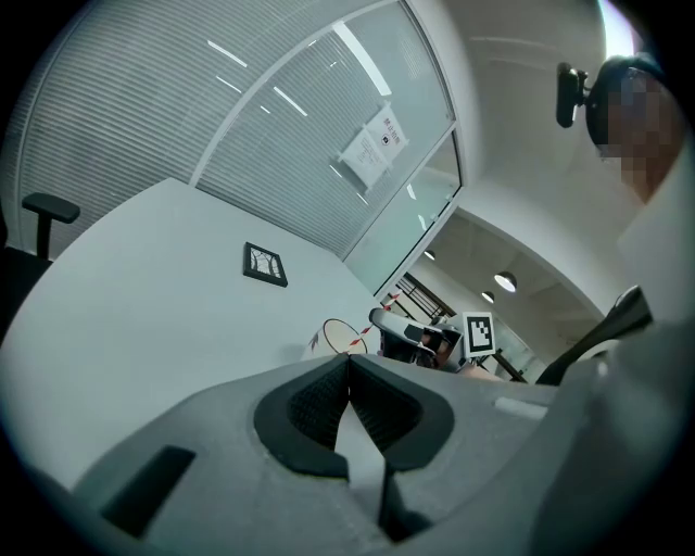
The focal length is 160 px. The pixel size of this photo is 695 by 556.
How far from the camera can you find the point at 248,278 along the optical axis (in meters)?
0.34

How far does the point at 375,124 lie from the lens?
0.74 metres

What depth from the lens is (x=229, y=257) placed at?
346mm

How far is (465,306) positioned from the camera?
15.593ft

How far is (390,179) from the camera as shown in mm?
1080

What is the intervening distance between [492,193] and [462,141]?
938 mm

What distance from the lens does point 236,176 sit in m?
0.59

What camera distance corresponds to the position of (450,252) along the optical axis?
5.07 m

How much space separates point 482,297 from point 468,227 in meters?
2.30

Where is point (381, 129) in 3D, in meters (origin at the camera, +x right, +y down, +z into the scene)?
(0.201, -0.860, 0.784)

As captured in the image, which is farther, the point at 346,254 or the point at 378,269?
the point at 378,269

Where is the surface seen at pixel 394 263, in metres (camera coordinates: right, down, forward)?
(0.575, -0.126, 1.973)

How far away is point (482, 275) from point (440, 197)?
165.68 inches

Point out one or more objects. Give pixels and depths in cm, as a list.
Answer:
- cup (339, 337): 25.2 cm

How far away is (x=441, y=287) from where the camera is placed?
5333 millimetres

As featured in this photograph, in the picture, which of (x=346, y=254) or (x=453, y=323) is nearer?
(x=453, y=323)

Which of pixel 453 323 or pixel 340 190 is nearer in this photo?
pixel 453 323

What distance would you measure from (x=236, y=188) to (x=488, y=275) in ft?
19.88
